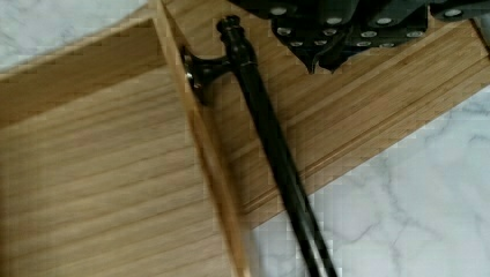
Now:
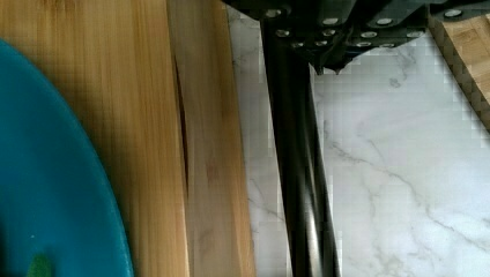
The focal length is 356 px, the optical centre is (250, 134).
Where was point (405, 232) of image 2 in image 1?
out of view
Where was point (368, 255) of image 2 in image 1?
out of view
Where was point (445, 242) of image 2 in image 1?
out of view
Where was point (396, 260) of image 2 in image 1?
out of view
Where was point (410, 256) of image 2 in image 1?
out of view
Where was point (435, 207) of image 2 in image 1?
out of view
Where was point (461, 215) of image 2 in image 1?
out of view
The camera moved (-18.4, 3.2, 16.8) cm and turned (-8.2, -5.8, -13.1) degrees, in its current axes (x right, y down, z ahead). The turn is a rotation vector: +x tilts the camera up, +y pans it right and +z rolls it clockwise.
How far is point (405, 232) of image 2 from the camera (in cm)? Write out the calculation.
Match in image 1: out of view, so can't triangulate
Depth ≈ 21.8 cm
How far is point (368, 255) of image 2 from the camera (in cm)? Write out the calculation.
Match in image 1: out of view, so can't triangulate
Depth ≈ 22.2 cm
